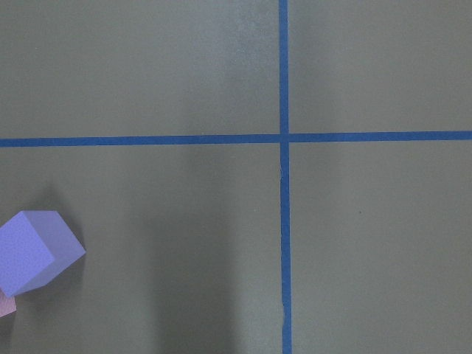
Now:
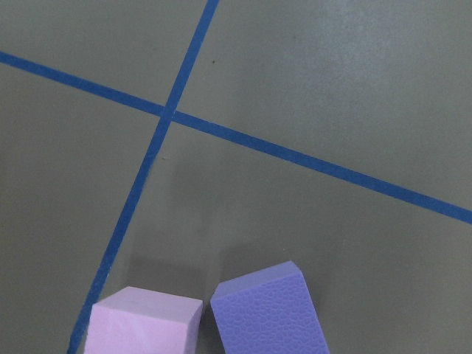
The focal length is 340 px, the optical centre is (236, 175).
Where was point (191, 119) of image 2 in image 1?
out of view
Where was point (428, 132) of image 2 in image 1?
[110, 100]
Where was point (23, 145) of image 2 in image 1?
out of view
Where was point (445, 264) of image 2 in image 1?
[148, 176]
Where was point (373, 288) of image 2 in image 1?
[111, 209]
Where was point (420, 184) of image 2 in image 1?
[116, 133]
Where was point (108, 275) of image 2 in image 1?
out of view
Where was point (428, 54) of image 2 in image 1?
[93, 51]
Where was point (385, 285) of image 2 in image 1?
[117, 204]
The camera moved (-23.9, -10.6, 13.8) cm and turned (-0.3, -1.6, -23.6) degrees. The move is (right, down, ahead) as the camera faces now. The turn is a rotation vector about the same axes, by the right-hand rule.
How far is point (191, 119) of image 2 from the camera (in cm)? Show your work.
Same point in image 1: out of view, so can't triangulate
Depth by eye ≈ 27.4 cm
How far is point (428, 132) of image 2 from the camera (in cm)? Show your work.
Same point in image 1: (110, 100)
Lens distortion: small
Without the rotation = (110, 100) rotated by (0.3, 1.6, 23.6) degrees = (161, 57)
Parallax in x = 161 - 428 = -267 px
Pixels from centre = 161 - 236 = -75 px
Depth = (focal length · move right - pixels from centre · move ahead) / parallax = (340 · (-23.9) - (-75) · 13.8) / (-267) = (-8126 - (-1035)) / (-267) = -7091 / (-267) = 26.6 cm
